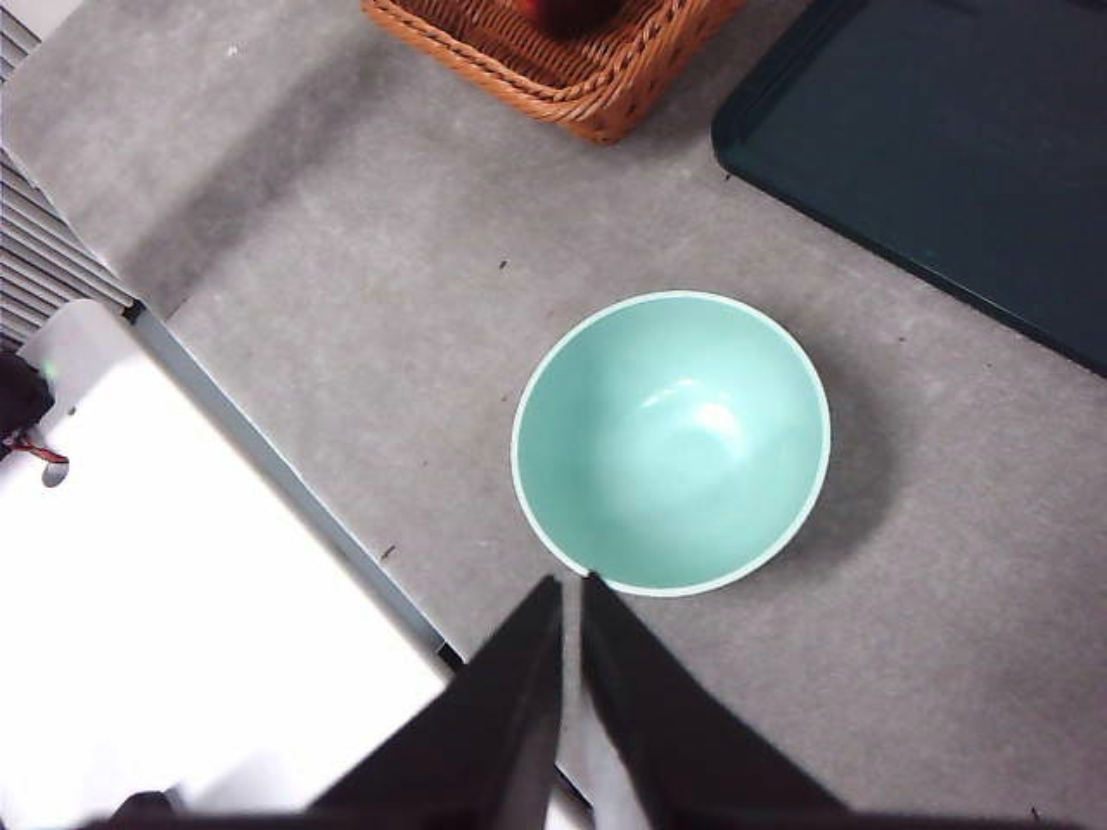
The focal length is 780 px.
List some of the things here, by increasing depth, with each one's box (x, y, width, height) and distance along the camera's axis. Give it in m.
1. mint green bowl: [510, 290, 320, 307]; 0.349 m
2. black tray: [713, 0, 394, 374]; 0.351 m
3. brown wicker basket: [362, 0, 383, 144]; 0.352 m

